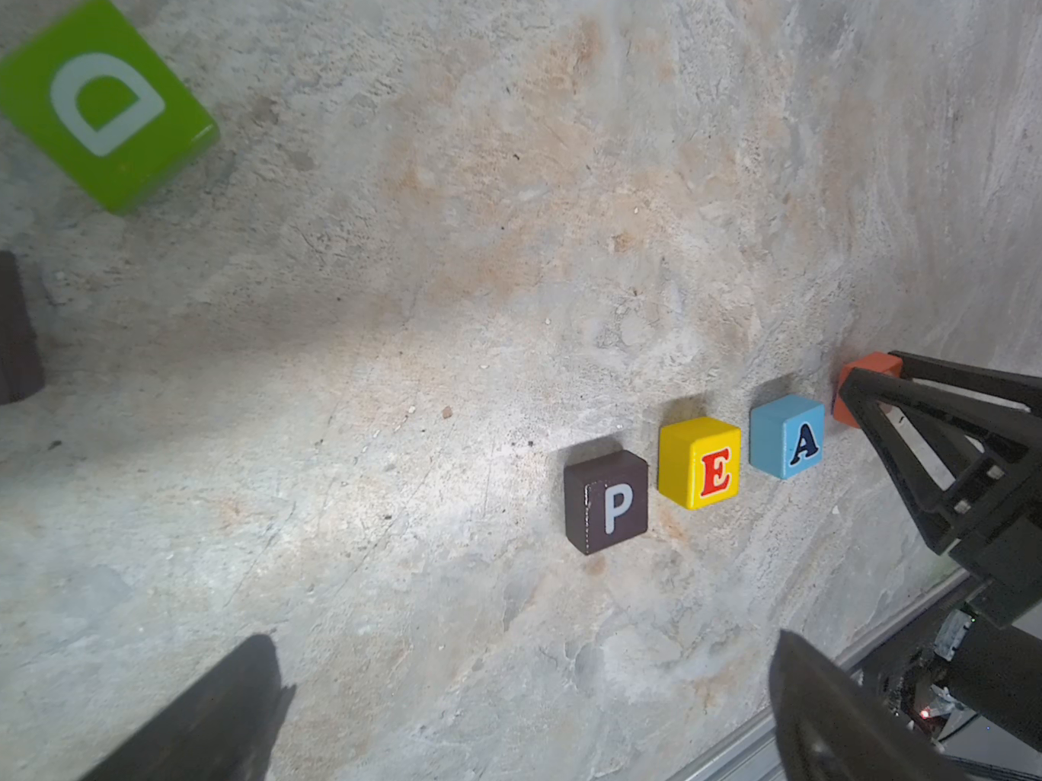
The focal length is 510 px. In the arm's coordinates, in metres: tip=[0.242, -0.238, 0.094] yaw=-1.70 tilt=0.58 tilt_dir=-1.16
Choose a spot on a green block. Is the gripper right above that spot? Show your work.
Green block: at (84, 87)
Where the gripper would land: (404, 482)
Offset right in the image ≈ -0.065 m
Offset up in the image ≈ 0.099 m
Image right, in the arm's axes = (cos(yaw), sin(yaw)) = (cos(-1.70), sin(-1.70)) = (-0.129, -0.992)
Image up, in the arm's axes = (-sin(yaw), cos(yaw)) = (0.992, -0.129)
Move = offset right × image right + offset up × image up = -0.065 × (-0.129, -0.992) + 0.099 × (0.992, -0.129) = (0.107, 0.052) m
Target = tip + move = (0.242, -0.238) + (0.107, 0.052) = (0.349, -0.186) m
Length of the move = √(0.107² + 0.052²) = 0.119 m
Lined up (within 0.02 m)? 0.119 ≥ 0.02, so no
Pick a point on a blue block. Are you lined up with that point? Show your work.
Blue block: at (785, 430)
Where the gripper would land: (404, 482)
Offset right in the image ≈ 0.167 m
Offset up in the image ≈ -0.004 m
Image right, in the arm's axes = (cos(yaw), sin(yaw)) = (cos(-1.70), sin(-1.70)) = (-0.129, -0.992)
Image up, in the arm's axes = (-sin(yaw), cos(yaw)) = (0.992, -0.129)
Move = offset right × image right + offset up × image up = 0.167 × (-0.129, -0.992) + (-0.004) × (0.992, -0.129) = (-0.026, -0.165) m
Target = tip + move = (0.242, -0.238) + (-0.026, -0.165) = (0.216, -0.403) m
Length of the move = √((-0.026)² + (-0.165)²) = 0.167 m
Lined up (within 0.02 m)? 0.167 ≥ 0.02, so no
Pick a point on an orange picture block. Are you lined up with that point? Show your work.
Orange picture block: at (886, 364)
Where the gripper would land: (404, 482)
Offset right in the image ≈ 0.250 m
Offset up in the image ≈ 0.016 m
Image right, in the arm's axes = (cos(yaw), sin(yaw)) = (cos(-1.70), sin(-1.70)) = (-0.129, -0.992)
Image up, in the arm's axes = (-sin(yaw), cos(yaw)) = (0.992, -0.129)
Move = offset right × image right + offset up × image up = 0.250 × (-0.129, -0.992) + 0.016 × (0.992, -0.129) = (-0.016, -0.250) m
Target = tip + move = (0.242, -0.238) + (-0.016, -0.250) = (0.226, -0.488) m
Length of the move = √((-0.016)² + (-0.250)²) = 0.251 m
Lined up (within 0.02 m)? 0.251 ≥ 0.02, so no
